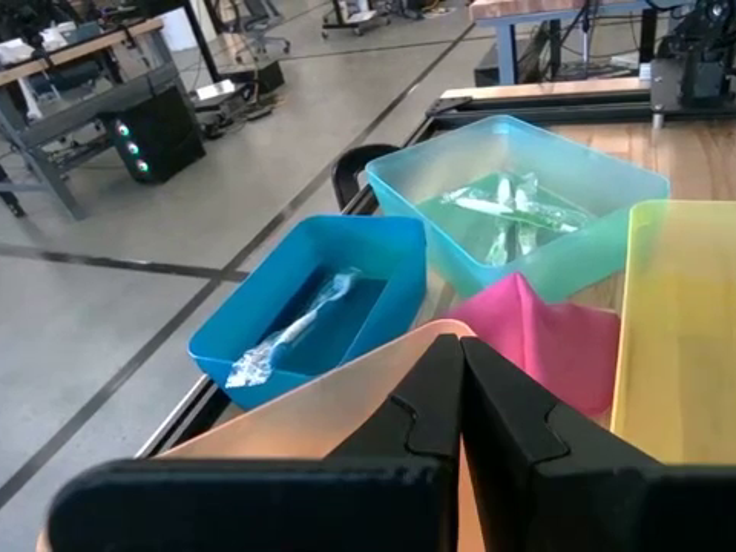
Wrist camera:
The additional distance from the camera to the surface at x=480, y=77, beyond the surface at x=489, y=123, is 1.5 meters.
Along the camera's viewing axis, the surface at x=623, y=345 is 0.3 meters out.
Looking at the surface at x=39, y=213 and the surface at x=422, y=32, the one further back is the surface at x=422, y=32.
The surface at x=9, y=229 appears at a camera distance of 3.4 meters.
In camera coordinates, the surface at x=522, y=223 has a depth of 0.5 meters.
The Euclidean distance from the surface at x=9, y=229 to the surface at x=422, y=32 measures 4.1 meters.
